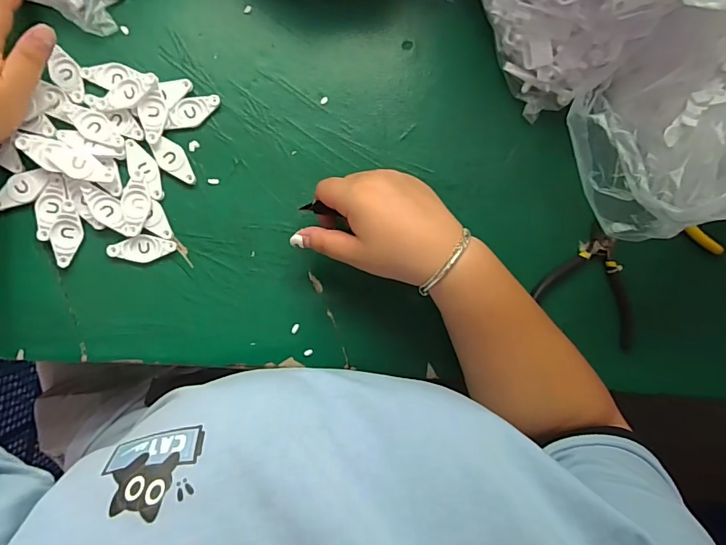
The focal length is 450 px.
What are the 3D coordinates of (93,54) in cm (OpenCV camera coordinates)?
(-22.5, -18.2, 37.9)

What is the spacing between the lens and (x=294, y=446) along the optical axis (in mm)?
249

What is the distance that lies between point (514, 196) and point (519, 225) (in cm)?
2.7

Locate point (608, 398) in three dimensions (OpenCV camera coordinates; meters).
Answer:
(0.210, 0.108, 0.388)

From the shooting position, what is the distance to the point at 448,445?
26.6cm

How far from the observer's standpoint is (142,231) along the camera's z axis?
385 millimetres

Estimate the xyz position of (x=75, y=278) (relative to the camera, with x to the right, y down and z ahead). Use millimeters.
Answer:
(-244, 5, 385)

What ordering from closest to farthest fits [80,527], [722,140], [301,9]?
1. [80,527]
2. [722,140]
3. [301,9]

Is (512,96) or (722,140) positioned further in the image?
(512,96)

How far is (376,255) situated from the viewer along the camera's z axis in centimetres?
34.6

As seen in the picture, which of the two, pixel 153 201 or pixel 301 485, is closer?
pixel 301 485

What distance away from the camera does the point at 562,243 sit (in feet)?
1.44

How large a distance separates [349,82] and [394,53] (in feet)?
0.17

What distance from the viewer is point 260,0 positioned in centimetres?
39.9

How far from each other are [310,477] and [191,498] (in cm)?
6.0

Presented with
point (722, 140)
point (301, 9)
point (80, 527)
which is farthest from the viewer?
point (301, 9)

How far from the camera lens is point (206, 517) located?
22.6cm

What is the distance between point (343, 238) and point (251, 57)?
0.618 feet

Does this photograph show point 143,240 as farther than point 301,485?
Yes

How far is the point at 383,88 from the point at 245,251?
19.3 cm

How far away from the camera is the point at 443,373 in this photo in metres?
0.43

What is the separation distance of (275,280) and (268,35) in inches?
8.54

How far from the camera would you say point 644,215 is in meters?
0.34
